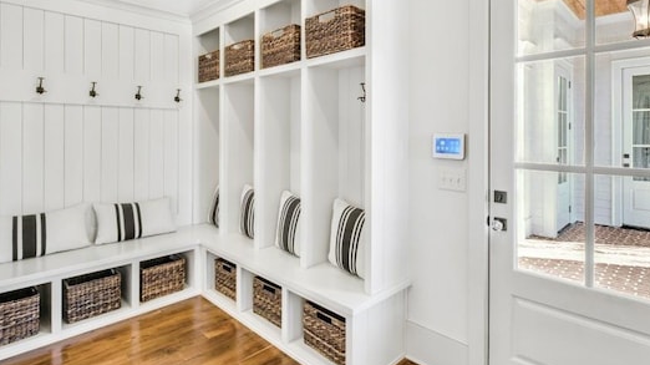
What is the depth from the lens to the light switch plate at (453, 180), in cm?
205.7
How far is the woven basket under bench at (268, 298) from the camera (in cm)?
258.4
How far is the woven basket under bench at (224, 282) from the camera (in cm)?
297.5
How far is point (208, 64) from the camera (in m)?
3.365
